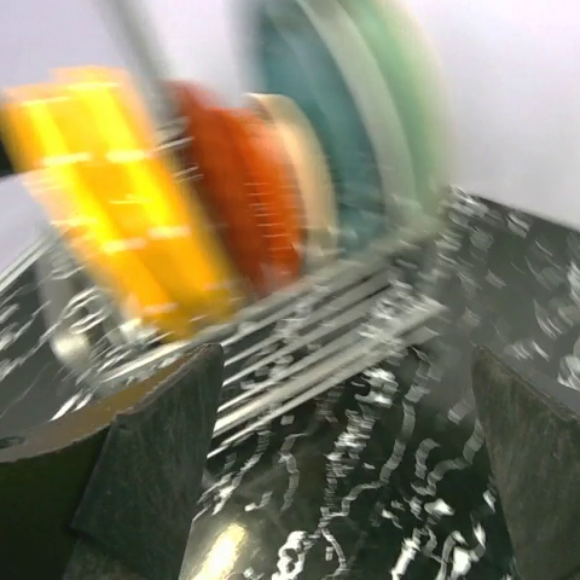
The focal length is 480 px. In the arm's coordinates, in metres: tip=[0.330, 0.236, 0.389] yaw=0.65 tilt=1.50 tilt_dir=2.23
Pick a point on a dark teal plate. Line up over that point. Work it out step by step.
Dark teal plate: pixel (300, 69)
Spot straight below the gripper: (379, 546)
Error right in the picture ~ -0.035 m
Error up in the picture ~ 0.244 m
Picture right, in the arm's axes = (cos(yaw), sin(yaw)) = (cos(0.65), sin(0.65)) = (0.796, 0.605)
Picture up, in the arm's axes = (-sin(yaw), cos(yaw)) = (-0.605, 0.796)
Move = error right * picture right + error up * picture up = -0.035 * (0.796, 0.605) + 0.244 * (-0.605, 0.796) = (-0.175, 0.173) m
Goal = tip + move = (0.330, 0.236) + (-0.175, 0.173) = (0.155, 0.409) m
Distance to move = sqrt((-0.175)**2 + 0.173**2) = 0.246 m
Lined up before moving (within 0.02 m)? 0.246 >= 0.02, so no
